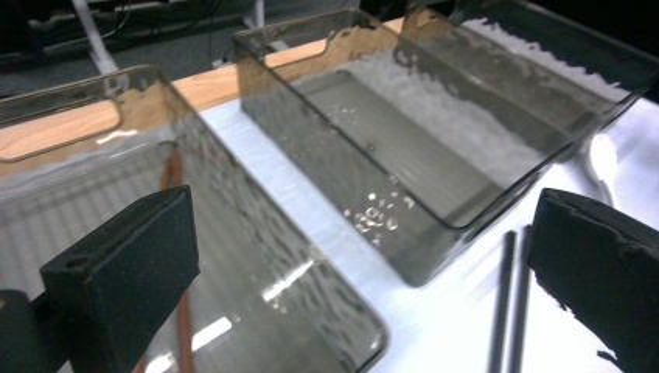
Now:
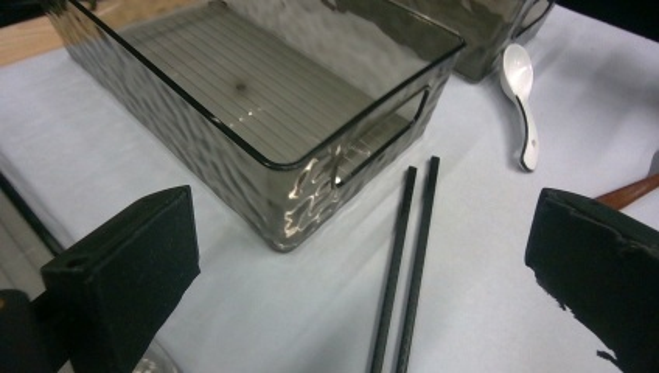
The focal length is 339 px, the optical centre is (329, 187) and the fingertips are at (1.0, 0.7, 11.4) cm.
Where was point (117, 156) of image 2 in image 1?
[283, 192]
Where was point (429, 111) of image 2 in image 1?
[531, 188]
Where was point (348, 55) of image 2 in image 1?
[459, 131]
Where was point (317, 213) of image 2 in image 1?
[447, 261]
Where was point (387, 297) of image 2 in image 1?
[500, 327]
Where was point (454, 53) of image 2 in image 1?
[564, 150]
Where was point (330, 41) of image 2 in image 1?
[444, 118]
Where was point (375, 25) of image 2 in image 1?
[490, 114]
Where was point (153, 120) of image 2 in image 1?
[317, 168]
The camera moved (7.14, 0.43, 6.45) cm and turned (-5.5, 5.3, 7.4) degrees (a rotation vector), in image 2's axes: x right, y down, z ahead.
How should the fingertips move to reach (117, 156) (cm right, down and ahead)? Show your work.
Same point in image 1: (283, 192)
Lens distortion: small
Corrected for the turn = (283, 192) rotated by (5.5, -5.3, -7.4) degrees = (249, 167)
Parallax in x = 249 - 117 = 132 px
Pixels from centre = 249 - 329 = -80 px
Depth = (focal length * move right - pixels from centre * move ahead) / parallax = (339 * 7.14 - (-80) * 6.45) / 132 = (2420.46 - (-516)) / 132 = 2936.46 / 132 = 22.2 cm
Right of the camera ~ -14.0 cm
Down from the camera ~ -2.1 cm
From the fingertips = (right, down, depth) - fingertips = (-14.0, -2.1, 22.2) - (1.0, 0.7, 11.4) = (-15.0, -2.8, 10.8) cm
Between the fingers? no
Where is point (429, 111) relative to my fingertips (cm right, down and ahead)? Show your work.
Same point in image 1: (531, 188)
Lens distortion: small
Corrected for the turn = (531, 188) rotated by (5.5, -5.3, -7.4) degrees = (489, 133)
Parallax in x = 489 - 429 = 60 px
Pixels from centre = 489 - 329 = 160 px
Depth = (focal length * move right - pixels from centre * move ahead) / parallax = (339 * 7.14 - 160 * 6.45) / 60 = (2420.46 - 1032) / 60 = 1388.46 / 60 = 23.1 cm
Right of the camera = (x - centre x) * depth / focal length = (429 - 329) * 23.1 / 339 = 6.8 cm
Down from the camera = (y - centre y) * depth / focal length = (111 - 187) * 23.1 / 339 = -5.2 cm
From the fingertips = (right, down, depth) - fingertips = (6.8, -5.2, 23.1) - (1.0, 0.7, 11.4) = (5.8, -5.9, 11.7) cm
Between the fingers? no
